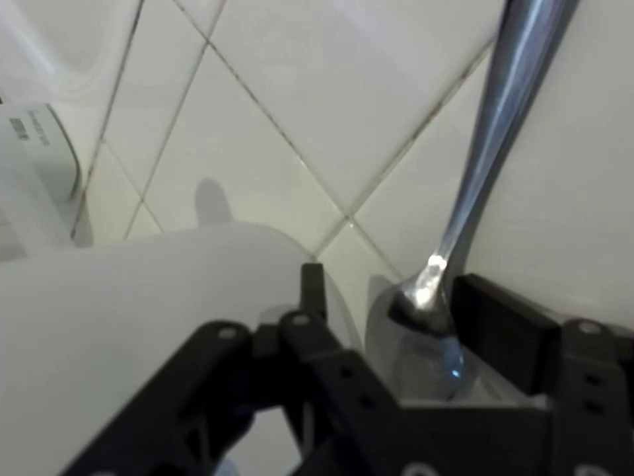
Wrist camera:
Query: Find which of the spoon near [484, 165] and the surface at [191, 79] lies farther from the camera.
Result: surface at [191, 79]
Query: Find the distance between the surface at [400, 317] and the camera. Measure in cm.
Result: 17.7
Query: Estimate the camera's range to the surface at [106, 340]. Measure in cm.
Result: 13.8
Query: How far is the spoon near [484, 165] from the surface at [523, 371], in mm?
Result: 67
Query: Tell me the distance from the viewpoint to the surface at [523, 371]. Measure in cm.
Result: 10.5
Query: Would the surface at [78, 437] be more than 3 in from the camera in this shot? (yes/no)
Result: Yes.
